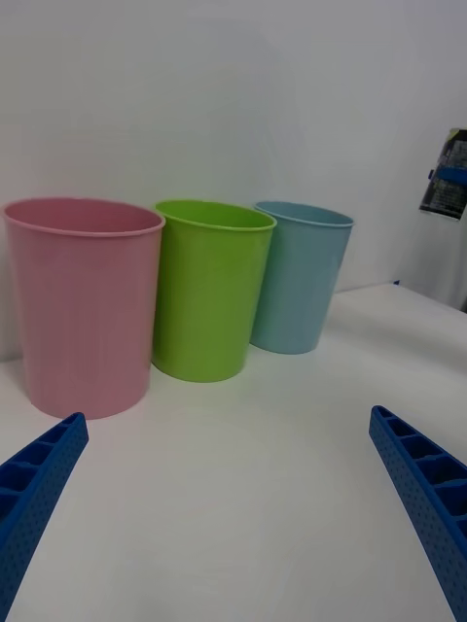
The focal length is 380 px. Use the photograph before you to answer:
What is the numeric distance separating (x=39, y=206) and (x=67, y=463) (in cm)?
38.6

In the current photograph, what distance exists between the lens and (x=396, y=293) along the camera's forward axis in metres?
0.985

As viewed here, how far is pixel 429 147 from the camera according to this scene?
913 millimetres

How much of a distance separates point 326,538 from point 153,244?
1.069 feet

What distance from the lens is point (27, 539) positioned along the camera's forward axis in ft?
0.345

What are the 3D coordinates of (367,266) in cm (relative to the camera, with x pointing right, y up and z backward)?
(34.4, 11.8, -97.1)

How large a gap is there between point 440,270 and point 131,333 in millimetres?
1118

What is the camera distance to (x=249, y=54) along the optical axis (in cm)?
55.2

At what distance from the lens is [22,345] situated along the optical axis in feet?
1.387

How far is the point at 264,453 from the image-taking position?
424mm

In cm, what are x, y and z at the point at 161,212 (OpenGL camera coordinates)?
(-9.4, 13.6, -51.4)

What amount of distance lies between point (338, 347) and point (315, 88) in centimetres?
44.8

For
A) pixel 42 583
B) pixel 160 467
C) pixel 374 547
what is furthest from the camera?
pixel 160 467

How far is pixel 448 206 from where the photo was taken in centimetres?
102.0

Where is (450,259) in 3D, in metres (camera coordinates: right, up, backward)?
(0.701, 0.170, -1.217)

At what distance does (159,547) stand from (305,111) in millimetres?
671

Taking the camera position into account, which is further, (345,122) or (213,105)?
(345,122)

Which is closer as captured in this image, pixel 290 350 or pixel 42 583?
pixel 42 583

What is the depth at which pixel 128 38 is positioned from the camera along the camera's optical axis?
0.453 metres

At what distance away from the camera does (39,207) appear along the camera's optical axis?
0.438 meters

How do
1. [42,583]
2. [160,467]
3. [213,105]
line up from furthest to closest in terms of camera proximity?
[213,105] → [160,467] → [42,583]

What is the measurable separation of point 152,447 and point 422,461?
0.343m
